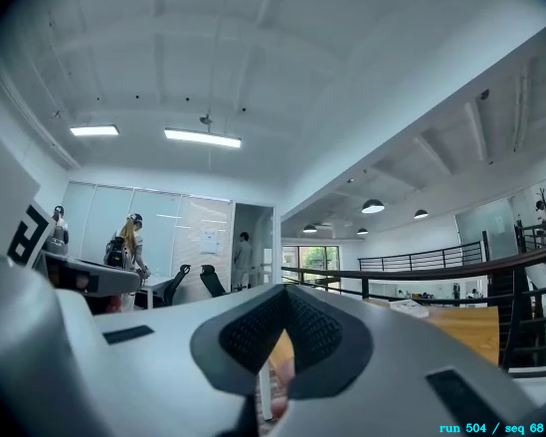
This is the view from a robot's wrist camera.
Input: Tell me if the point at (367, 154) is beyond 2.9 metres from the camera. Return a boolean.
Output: False
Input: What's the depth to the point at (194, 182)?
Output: Approximately 3.04 metres.
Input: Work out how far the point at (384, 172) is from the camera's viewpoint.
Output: Approximately 3.86 metres.
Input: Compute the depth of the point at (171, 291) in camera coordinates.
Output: Approximately 2.01 metres.
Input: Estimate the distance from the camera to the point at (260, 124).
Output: Approximately 2.70 metres.
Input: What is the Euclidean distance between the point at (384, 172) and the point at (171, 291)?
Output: Approximately 5.98 metres.
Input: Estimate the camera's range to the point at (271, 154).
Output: Approximately 3.46 metres.
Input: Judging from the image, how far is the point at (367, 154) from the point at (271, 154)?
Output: Approximately 2.56 metres.
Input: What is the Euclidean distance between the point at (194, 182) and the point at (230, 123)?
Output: Approximately 1.44 metres.
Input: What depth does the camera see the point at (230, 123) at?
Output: Approximately 2.59 metres.
